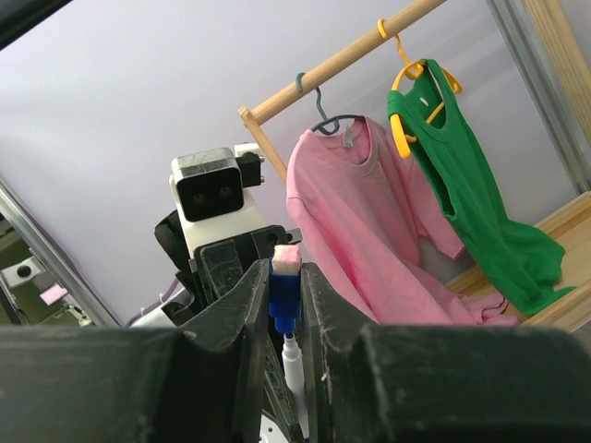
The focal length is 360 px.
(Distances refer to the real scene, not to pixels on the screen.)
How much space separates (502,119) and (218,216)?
755 mm

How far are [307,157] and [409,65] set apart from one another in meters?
0.233

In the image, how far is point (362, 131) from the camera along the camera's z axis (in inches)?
27.14

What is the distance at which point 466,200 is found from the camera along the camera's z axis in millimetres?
530

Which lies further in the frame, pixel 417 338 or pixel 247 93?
pixel 247 93

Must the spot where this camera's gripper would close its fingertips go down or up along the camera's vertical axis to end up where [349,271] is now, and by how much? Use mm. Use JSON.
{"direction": "down", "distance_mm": 47}

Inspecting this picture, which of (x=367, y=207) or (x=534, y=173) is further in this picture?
(x=534, y=173)

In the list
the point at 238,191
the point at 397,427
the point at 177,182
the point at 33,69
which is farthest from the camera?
the point at 33,69

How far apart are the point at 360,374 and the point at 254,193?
2.341ft

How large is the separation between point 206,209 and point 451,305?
611mm

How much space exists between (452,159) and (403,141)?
0.143 m

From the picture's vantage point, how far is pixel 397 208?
2.213 ft

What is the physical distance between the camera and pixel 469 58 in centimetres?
74.1

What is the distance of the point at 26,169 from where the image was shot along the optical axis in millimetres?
702

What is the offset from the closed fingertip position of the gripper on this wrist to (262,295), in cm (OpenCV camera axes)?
(-0.6, 0.2, -4.5)

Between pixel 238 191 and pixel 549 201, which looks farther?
pixel 549 201

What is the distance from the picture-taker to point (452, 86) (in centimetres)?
72.3

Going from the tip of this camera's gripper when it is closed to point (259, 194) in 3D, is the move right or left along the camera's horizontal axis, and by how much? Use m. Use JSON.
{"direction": "left", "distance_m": 0.063}

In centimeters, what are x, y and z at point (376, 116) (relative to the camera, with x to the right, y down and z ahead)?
(17.6, -22.4, 74.3)

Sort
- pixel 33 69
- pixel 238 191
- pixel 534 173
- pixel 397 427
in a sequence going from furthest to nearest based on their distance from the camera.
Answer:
pixel 534 173 > pixel 33 69 > pixel 238 191 > pixel 397 427

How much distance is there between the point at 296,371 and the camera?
0.167 metres

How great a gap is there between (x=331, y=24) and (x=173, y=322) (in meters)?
0.616

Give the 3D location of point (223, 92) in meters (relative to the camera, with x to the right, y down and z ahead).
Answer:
(-0.129, -0.259, 0.703)

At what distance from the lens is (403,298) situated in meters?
0.549

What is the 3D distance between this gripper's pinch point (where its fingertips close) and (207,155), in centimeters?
11.6

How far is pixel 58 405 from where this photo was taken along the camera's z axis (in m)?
0.030

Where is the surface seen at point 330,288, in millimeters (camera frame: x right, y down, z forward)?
(12, 19, 110)
